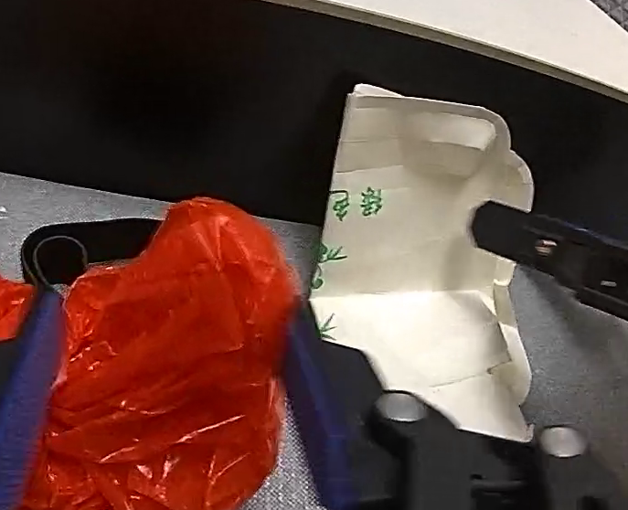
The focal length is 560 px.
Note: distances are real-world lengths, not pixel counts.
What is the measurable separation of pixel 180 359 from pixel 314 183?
0.444 ft

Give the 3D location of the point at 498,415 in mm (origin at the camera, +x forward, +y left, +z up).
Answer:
(202, -73, -62)

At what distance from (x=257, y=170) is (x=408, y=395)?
15.1 cm

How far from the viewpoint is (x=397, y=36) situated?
0.612 feet

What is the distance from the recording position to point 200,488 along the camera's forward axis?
0.389 ft

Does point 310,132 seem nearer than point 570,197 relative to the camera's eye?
Yes

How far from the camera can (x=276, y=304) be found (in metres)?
0.106

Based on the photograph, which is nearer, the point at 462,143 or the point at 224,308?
the point at 224,308

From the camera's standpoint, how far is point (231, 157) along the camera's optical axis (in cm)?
21.6

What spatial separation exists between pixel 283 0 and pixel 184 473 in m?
0.145

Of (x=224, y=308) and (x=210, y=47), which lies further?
(x=210, y=47)

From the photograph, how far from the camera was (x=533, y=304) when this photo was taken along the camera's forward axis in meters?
0.256

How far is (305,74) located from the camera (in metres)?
0.194

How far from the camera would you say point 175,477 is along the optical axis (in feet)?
0.382

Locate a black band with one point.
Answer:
(77, 248)

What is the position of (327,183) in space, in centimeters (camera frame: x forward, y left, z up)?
(23.0, -0.6, 2.9)

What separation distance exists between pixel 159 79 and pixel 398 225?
4.11 inches

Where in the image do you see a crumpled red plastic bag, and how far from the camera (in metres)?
[162,375], 0.108 metres

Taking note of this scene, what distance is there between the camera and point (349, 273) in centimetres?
21.3
